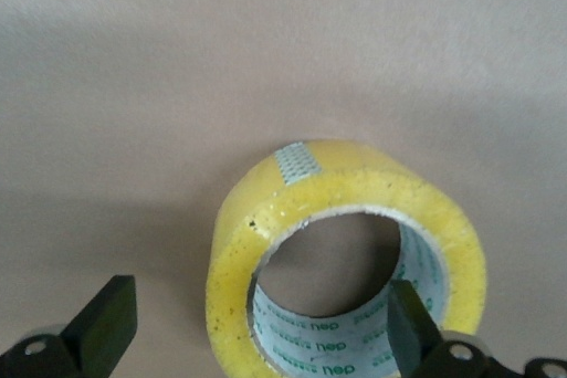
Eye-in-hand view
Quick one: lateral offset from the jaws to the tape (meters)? Roughly 0.006 metres to the right for the tape.
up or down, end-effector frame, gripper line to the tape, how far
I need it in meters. Shift 0.027 metres down to line up.
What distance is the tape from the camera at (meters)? About 0.176 metres.
